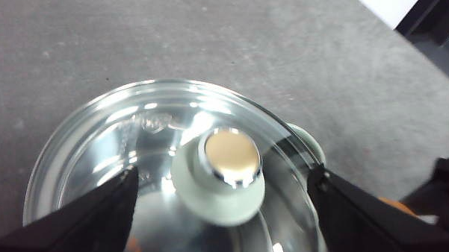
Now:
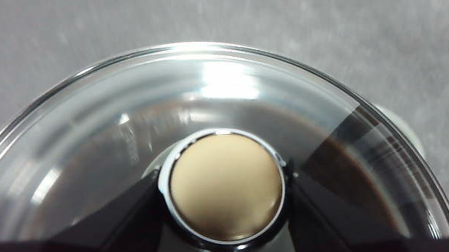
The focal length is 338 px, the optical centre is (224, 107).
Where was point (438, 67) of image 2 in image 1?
[340, 114]
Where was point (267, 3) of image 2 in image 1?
[218, 50]
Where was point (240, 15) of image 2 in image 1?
[197, 56]
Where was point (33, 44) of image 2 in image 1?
[17, 55]
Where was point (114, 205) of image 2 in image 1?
on the gripper
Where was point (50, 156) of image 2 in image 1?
[79, 133]
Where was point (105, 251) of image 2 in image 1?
on the gripper
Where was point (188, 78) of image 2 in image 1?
[178, 92]
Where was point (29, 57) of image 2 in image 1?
[14, 65]
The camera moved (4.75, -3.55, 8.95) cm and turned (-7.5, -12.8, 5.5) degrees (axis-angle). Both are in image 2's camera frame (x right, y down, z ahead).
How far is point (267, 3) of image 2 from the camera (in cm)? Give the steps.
Same point in image 1: (218, 50)
Lens distortion: small
With the camera's turn undone = (218, 50) rotated by (7.5, 12.8, -5.5) degrees = (288, -1)
Disparity in x = 288 - 267 = 21 px
Pixels from centre = 288 - 224 = 64 px
Depth = (focal length · move right - pixels from centre · move ahead) / disparity = (338 · 4.75 - 64 · 8.95) / 21 = (1605.5 - 572.8) / 21 = 1032.7 / 21 = 49.2 cm
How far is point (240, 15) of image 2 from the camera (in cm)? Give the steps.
Same point in image 1: (197, 56)
Lens distortion: small
With the camera's turn undone = (197, 56) rotated by (7.5, 12.8, -5.5) degrees = (266, 8)
Disparity in x = 266 - 240 = 26 px
Pixels from centre = 266 - 224 = 42 px
Depth = (focal length · move right - pixels from centre · move ahead) / disparity = (338 · 4.75 - 42 · 8.95) / 26 = (1605.5 - 375.9) / 26 = 1229.6 / 26 = 47.3 cm
